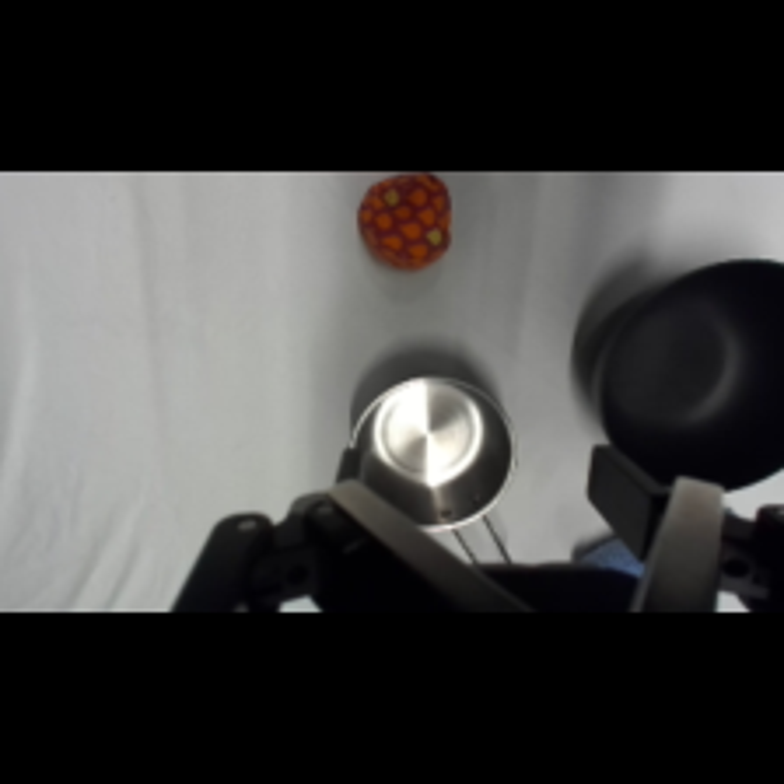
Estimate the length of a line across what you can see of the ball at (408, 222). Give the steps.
Real span ≈ 6.3 cm
Endpoints: (358, 222), (449, 222)
Span in pixels = 449 - 358 = 91 px
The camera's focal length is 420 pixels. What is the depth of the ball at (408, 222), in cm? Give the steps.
Distance = focal length × real span / span in pixels = 420 × 6.3 / 91 = 29.1 cm
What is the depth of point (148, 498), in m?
0.397
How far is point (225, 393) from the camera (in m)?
0.371
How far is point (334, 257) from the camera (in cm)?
34.0
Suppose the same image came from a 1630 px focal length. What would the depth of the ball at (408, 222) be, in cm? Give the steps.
Distance = focal length × real span / span in pixels = 1630 × 6.3 / 91 = 112.8 cm
